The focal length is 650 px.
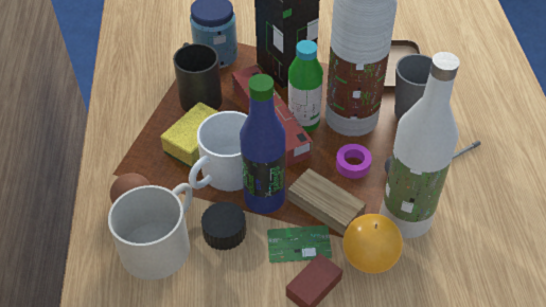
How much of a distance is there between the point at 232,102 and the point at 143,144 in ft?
0.53

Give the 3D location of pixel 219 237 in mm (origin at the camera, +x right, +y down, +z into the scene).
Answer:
(-70, 112, 879)

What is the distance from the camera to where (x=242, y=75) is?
1.07 meters

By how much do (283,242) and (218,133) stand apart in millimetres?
199

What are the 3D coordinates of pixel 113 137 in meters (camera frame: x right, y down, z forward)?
(-0.245, -0.026, 1.038)

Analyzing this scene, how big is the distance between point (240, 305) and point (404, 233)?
246mm

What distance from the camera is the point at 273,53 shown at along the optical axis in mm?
1072

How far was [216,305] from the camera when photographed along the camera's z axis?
0.85 metres

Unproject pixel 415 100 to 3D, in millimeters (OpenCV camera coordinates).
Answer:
(220, -83, 997)

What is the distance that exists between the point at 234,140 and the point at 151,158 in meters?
0.13

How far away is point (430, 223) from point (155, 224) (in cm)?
38.6

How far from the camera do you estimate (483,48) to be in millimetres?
1172

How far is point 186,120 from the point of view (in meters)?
1.00

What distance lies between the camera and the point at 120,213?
34.32 inches

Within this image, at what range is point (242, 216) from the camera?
2.955ft

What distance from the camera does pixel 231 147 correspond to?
1015mm

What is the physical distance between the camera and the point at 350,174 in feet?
3.19
